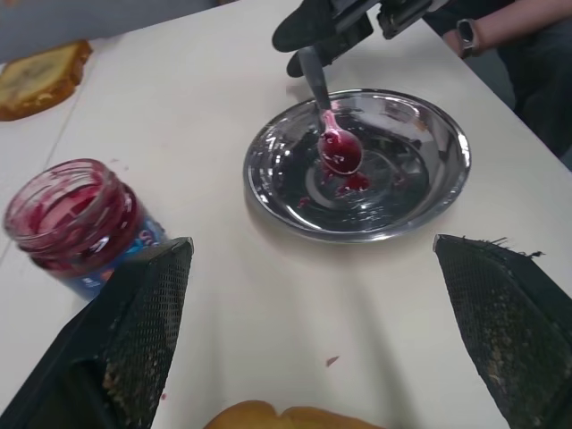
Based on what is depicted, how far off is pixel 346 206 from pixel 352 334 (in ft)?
0.268

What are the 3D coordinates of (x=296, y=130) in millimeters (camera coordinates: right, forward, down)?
(8, 260, -65)

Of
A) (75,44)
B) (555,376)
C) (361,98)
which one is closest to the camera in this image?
(555,376)

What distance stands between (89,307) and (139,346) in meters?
0.012

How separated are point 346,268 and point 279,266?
40 millimetres

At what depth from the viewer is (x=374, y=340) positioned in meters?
0.176

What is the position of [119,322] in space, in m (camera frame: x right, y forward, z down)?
(-0.028, 0.060, 0.018)

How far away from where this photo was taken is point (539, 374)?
0.062m

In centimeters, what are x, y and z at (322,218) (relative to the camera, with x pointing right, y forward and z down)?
(2.2, 22.1, 0.0)

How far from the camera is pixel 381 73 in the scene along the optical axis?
316 millimetres

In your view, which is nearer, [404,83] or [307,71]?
[307,71]

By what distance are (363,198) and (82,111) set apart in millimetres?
353

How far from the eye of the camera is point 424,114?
23.6 cm

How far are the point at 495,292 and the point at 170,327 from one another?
72mm

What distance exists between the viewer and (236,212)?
24.9 centimetres

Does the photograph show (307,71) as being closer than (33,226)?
No

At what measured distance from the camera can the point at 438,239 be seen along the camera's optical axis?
0.104 metres

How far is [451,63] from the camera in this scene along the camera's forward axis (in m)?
0.309

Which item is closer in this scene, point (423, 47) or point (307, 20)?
point (307, 20)

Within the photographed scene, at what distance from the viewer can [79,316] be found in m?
0.063

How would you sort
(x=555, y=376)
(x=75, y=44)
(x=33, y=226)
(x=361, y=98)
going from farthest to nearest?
(x=75, y=44), (x=361, y=98), (x=33, y=226), (x=555, y=376)

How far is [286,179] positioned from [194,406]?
0.480 feet

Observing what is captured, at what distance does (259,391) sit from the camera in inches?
6.74
